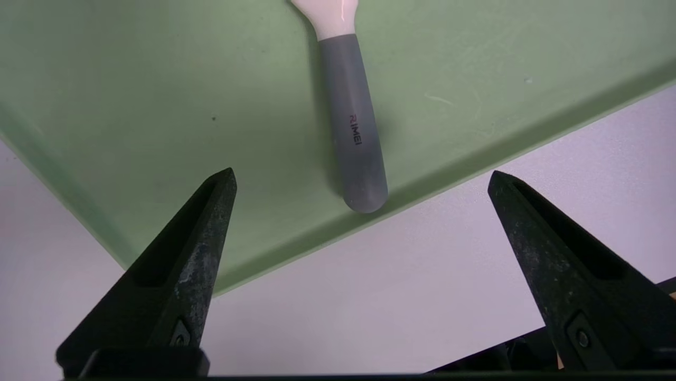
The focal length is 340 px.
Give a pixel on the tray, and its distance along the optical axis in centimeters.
(131, 132), 17.5 cm
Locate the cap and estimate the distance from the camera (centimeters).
Not in frame
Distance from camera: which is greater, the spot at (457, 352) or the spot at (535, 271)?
The spot at (457, 352)
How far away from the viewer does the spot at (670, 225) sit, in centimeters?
About 20.8 cm
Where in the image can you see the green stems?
Green stems not found
